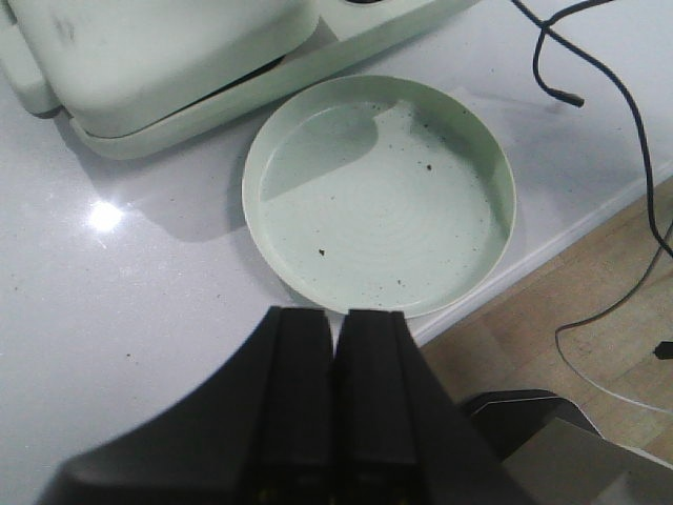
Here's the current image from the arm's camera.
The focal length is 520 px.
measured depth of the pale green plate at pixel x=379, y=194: 14.7 inches
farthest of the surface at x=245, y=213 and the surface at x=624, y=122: the surface at x=624, y=122
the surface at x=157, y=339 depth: 12.8 inches
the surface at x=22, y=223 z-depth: 13.8 inches
